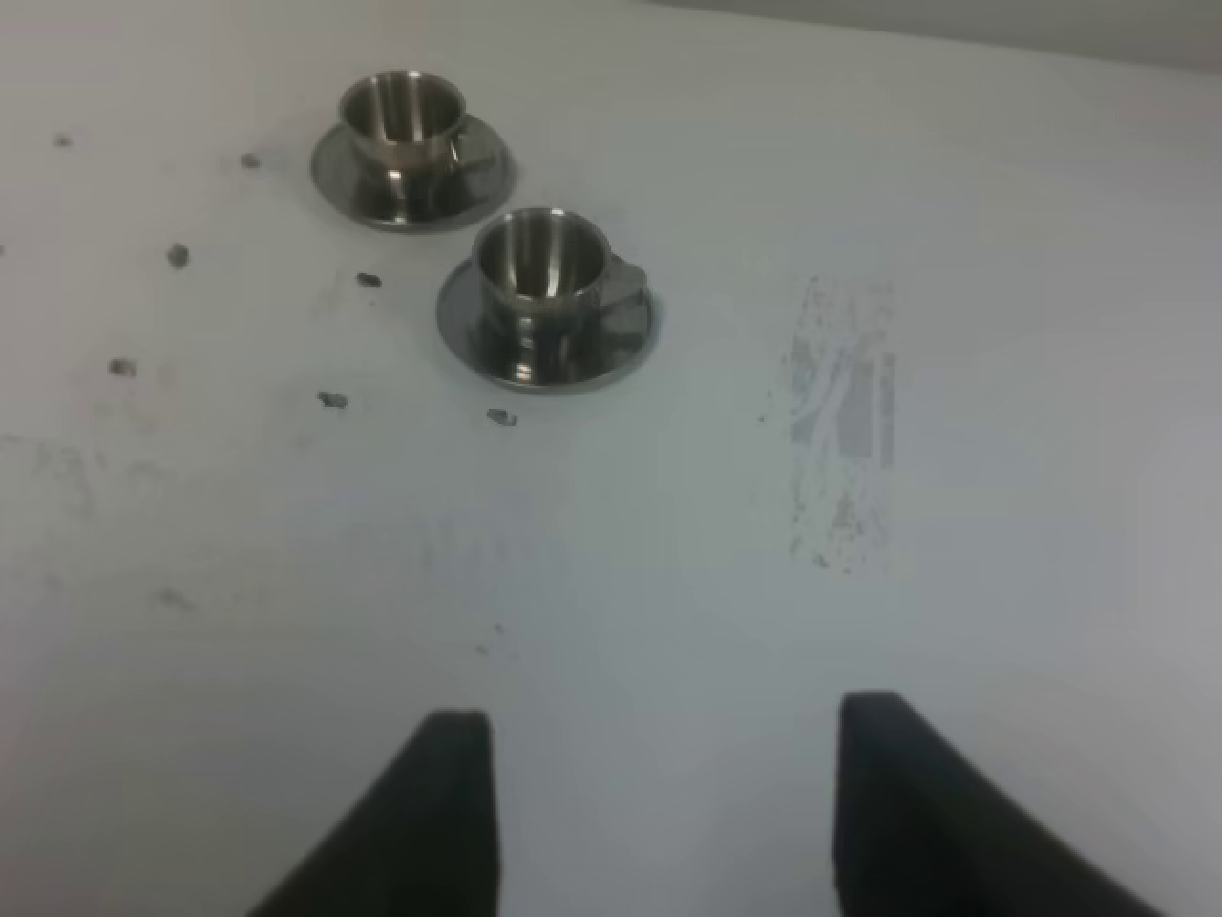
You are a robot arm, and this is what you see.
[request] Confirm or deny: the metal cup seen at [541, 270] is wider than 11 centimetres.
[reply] no
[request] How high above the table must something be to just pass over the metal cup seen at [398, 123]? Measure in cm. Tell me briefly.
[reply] It reaches 4.1 centimetres.
